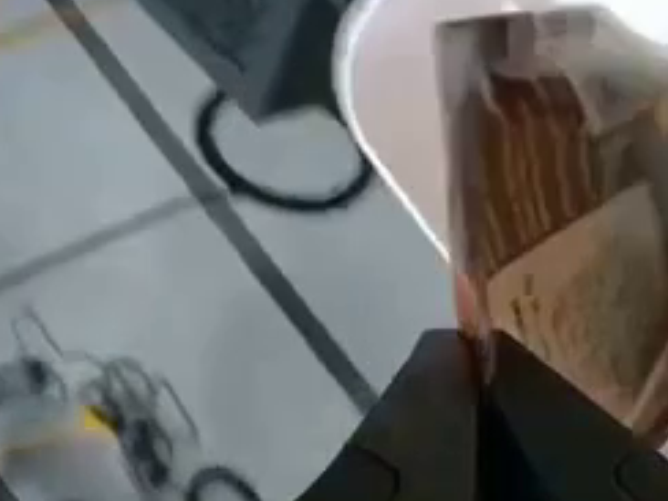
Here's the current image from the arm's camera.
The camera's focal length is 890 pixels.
* **nearer item, the spot at (94, 110) vs the spot at (193, 42):** the spot at (193, 42)
* **the spot at (110, 327) observed depth:** 2.27 meters
* **sensor-to-spot at (9, 313) distance:** 2.67 meters
* **depth excess of the spot at (88, 15) over the spot at (318, 316):** 0.26 meters
* **the spot at (9, 313) to the spot at (318, 316) dist:** 1.34 meters
* **the spot at (110, 327) to the spot at (94, 110) dist:** 0.56 meters
* **the spot at (236, 351) z-depth:** 1.92 meters
